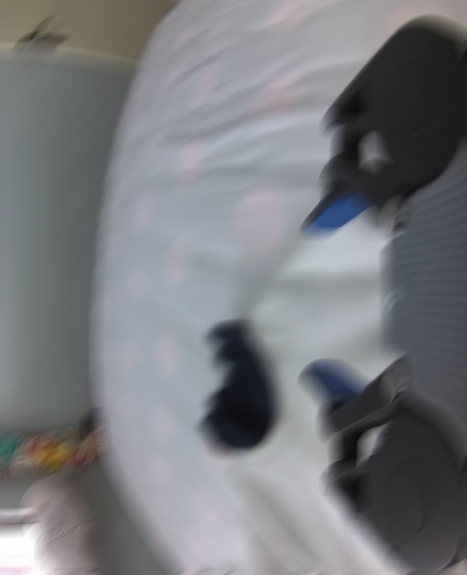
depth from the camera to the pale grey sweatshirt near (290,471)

0.251 m.

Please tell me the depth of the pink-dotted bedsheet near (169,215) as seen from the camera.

0.458 m.

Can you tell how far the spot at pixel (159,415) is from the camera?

0.495 m.

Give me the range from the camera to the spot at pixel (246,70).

0.303 m.

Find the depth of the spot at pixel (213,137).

0.359 m.

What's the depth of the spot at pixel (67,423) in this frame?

1.632 m.

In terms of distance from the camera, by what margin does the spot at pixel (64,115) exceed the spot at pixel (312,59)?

0.946 m.

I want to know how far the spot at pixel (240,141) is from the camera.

0.317 m.

